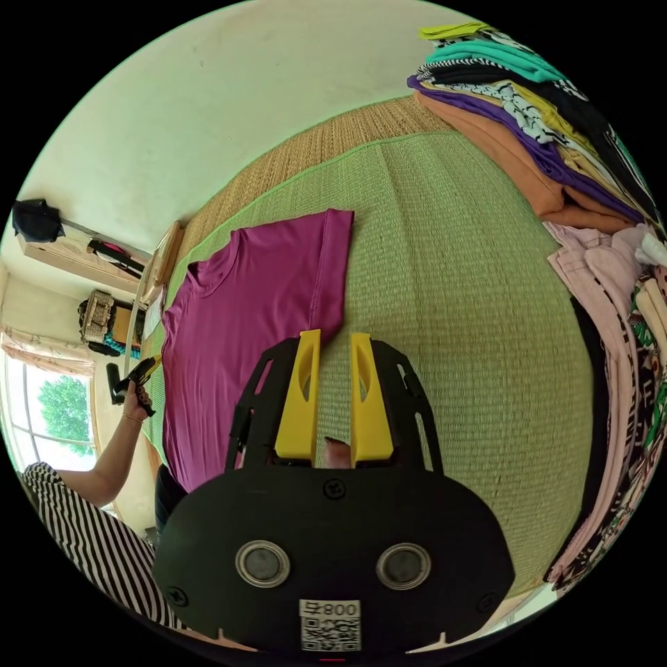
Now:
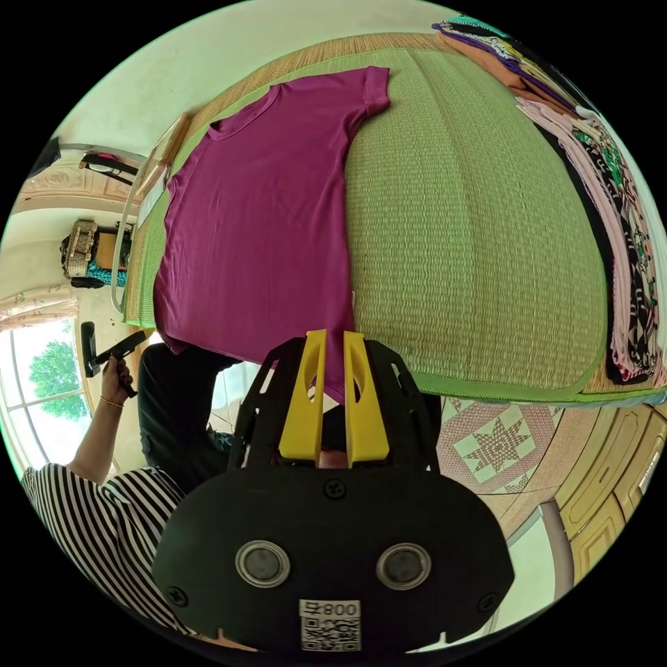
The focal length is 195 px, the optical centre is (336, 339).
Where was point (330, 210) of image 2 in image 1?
hidden
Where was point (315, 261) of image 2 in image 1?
hidden
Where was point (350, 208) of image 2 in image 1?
hidden
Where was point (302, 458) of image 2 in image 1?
on the gripper
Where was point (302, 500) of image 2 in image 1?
on the gripper
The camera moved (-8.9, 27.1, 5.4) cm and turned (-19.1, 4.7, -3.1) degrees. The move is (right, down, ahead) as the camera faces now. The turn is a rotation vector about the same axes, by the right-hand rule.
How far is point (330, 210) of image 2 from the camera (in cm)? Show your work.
Match in image 1: hidden, so can't triangulate
Depth ≈ 22.5 cm
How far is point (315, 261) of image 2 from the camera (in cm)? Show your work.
Match in image 1: hidden, so can't triangulate
Depth ≈ 23.6 cm
